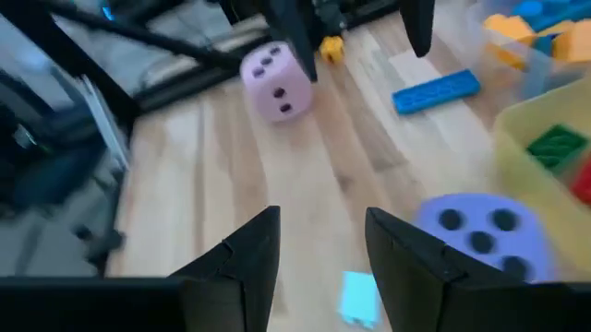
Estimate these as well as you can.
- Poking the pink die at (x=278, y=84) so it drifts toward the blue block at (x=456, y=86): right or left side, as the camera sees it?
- left
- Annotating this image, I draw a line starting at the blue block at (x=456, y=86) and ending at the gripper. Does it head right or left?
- left
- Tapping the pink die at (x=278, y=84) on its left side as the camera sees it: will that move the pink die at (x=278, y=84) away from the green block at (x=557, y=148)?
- no
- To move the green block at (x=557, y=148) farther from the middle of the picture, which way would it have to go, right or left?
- right
